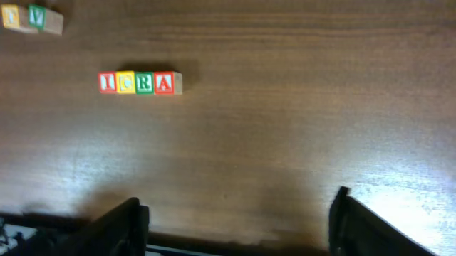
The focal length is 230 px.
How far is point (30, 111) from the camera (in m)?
0.414
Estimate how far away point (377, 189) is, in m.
0.312
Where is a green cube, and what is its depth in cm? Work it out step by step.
Pixel: (143, 77)
Edge pixels: (144, 73), (145, 94)
Size in the image = sqrt((145 - 144)^2 + (94 - 73)^2) = 21 px
Physical size: about 3.0 cm
Depth = focal length * physical size / size in the image = 230 * 3.0 / 21 = 32.9 cm
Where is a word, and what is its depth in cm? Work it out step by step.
Pixel: (121, 82)
Edge pixels: (99, 82), (181, 83)
Size in the image = sqrt((181 - 99)^2 + (83 - 82)^2) = 82 px
Physical size: about 12.5 cm
Depth = focal length * physical size / size in the image = 230 * 12.5 / 82 = 35.1 cm
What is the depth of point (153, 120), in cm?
36.7
